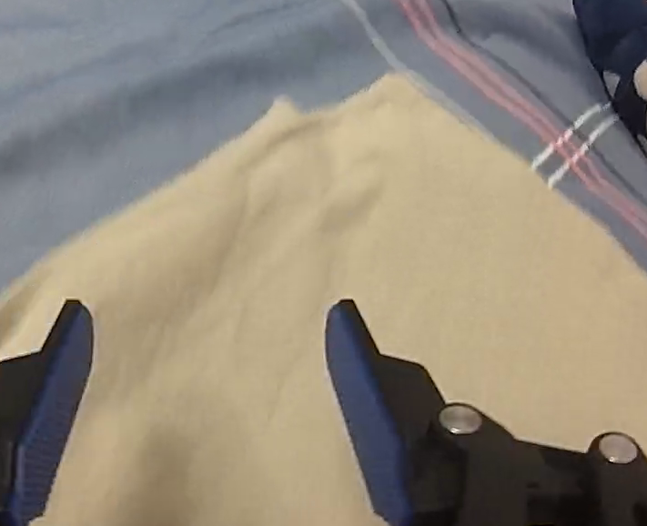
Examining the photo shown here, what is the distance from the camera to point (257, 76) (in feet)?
0.853

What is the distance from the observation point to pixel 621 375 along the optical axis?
0.763 ft

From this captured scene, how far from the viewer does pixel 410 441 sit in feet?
0.273

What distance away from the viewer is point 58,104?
8.56 inches

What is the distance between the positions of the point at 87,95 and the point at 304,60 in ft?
0.370

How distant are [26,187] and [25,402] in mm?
143

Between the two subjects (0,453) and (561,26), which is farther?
(561,26)

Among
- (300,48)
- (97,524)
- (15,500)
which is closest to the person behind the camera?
(15,500)

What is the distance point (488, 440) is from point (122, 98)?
0.692 ft

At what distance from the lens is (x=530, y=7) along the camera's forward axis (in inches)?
16.14

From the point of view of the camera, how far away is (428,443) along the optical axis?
8.4 centimetres

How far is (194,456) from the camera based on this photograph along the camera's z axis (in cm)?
16.0

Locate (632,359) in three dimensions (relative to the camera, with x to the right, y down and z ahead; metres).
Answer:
(0.151, 0.052, 0.239)

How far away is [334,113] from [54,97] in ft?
0.422

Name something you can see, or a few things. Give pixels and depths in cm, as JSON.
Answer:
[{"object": "bedspread", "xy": [70, 45], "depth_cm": 25.3}, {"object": "cream garment", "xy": [267, 349], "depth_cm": 18.7}]

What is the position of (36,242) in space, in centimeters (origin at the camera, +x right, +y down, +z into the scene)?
(-10.3, -0.5, 18.5)

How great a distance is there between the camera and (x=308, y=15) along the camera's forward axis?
29.2 centimetres

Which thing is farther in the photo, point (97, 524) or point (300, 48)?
point (300, 48)
